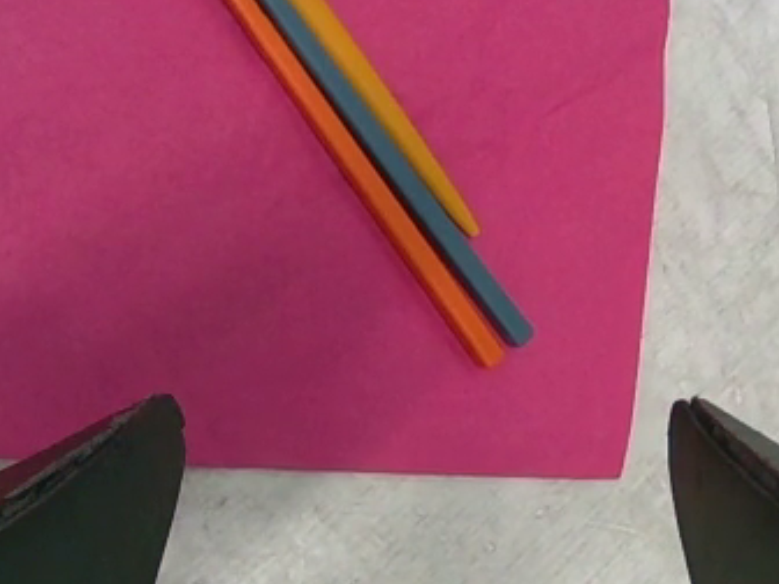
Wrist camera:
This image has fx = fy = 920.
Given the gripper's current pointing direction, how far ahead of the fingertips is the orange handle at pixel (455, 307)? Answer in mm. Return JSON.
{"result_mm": 68}
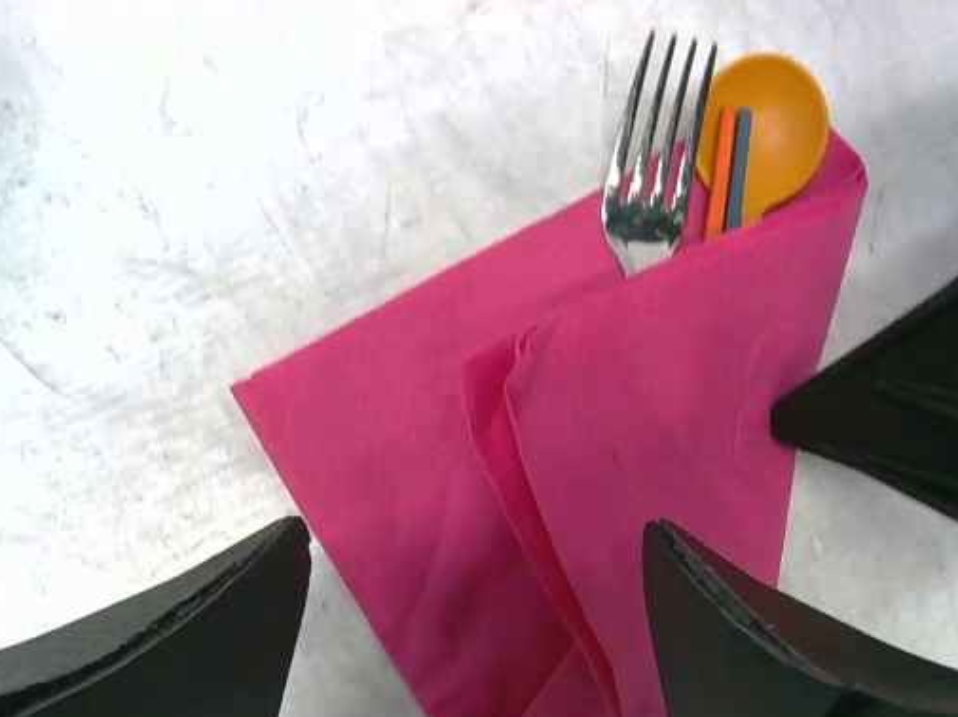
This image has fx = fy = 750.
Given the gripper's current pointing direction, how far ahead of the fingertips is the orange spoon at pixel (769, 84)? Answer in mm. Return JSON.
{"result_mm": 150}
